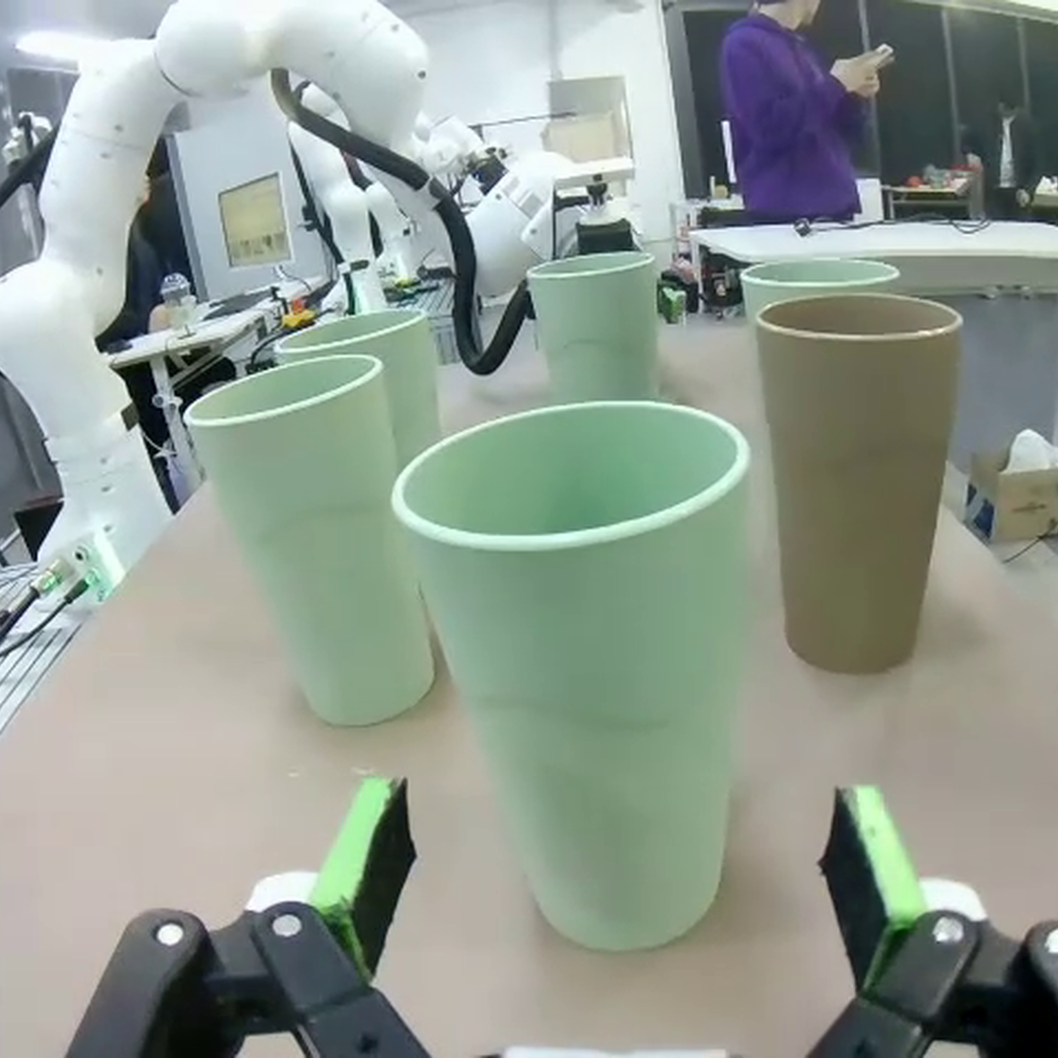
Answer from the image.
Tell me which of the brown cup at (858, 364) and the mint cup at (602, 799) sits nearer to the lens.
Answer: the mint cup
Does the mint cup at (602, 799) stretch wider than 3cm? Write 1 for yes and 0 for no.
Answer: 1
